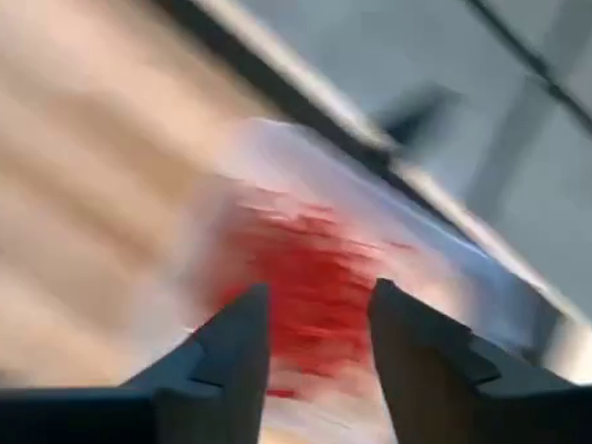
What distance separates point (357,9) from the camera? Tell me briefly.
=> About 1.38 metres from the camera.
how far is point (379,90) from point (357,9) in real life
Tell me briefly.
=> I'd say 0.27 metres.
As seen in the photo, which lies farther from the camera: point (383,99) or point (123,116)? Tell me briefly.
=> Point (383,99) is the more distant one.
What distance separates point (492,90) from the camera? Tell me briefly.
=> Its depth is about 1.55 metres.
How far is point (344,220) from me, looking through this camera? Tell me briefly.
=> The camera is 0.31 metres from point (344,220).
